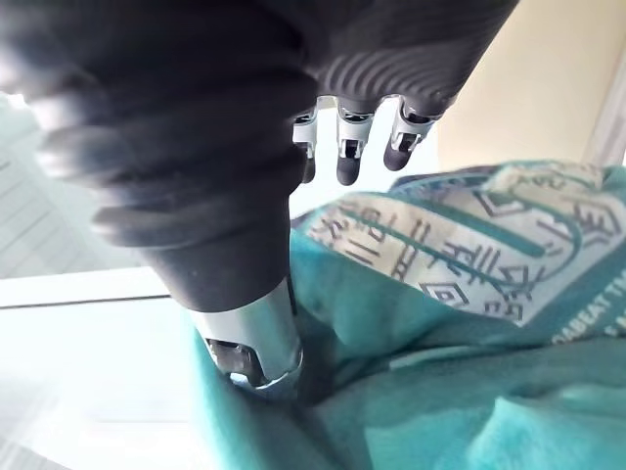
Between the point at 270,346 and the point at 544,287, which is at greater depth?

The point at 544,287.

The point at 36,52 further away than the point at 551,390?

No.

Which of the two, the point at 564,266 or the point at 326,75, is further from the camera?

The point at 564,266.

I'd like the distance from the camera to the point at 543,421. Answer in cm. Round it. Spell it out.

Eight centimetres.

